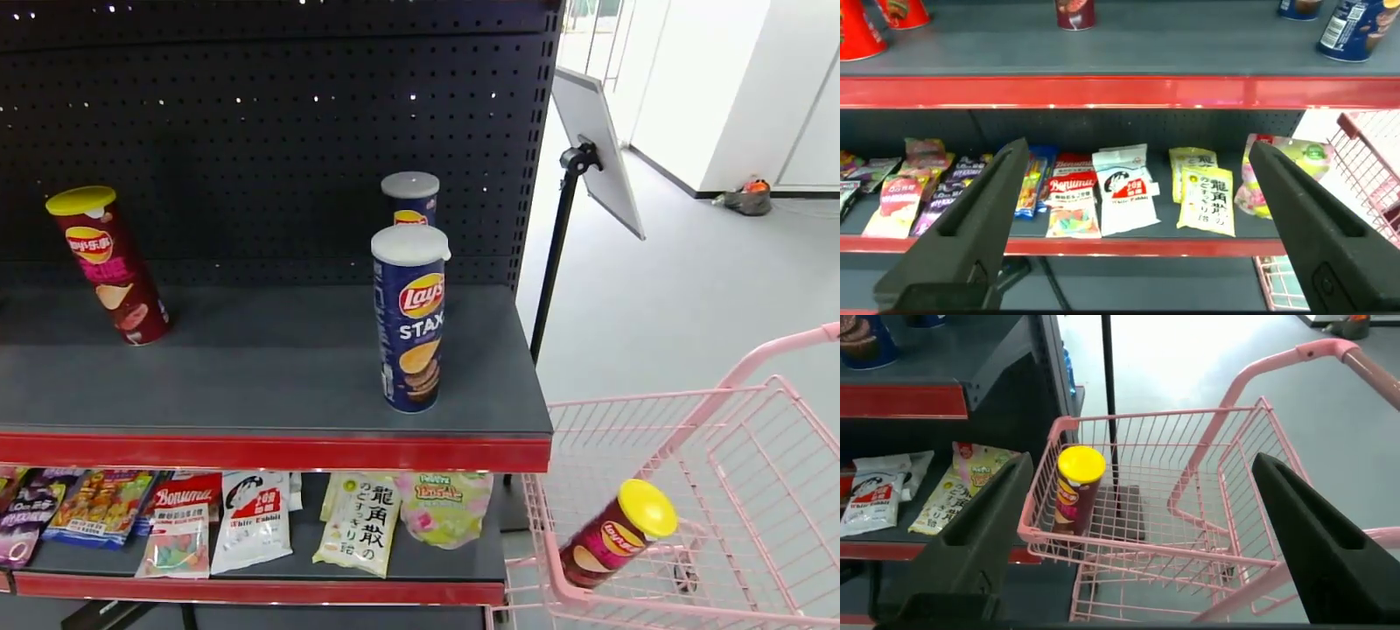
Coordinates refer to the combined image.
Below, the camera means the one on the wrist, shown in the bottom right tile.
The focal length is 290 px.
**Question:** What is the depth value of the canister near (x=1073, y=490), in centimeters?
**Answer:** 41.4 centimeters

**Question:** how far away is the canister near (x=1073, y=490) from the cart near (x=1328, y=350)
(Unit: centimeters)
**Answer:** 53.7 centimeters

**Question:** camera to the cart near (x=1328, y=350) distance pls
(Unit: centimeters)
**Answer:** 53.6 centimeters

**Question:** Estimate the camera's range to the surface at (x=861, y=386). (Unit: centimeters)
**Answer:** 36.6 centimeters

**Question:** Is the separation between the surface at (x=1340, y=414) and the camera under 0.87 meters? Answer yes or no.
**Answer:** no

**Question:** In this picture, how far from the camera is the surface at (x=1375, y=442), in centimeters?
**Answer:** 166.3 centimeters

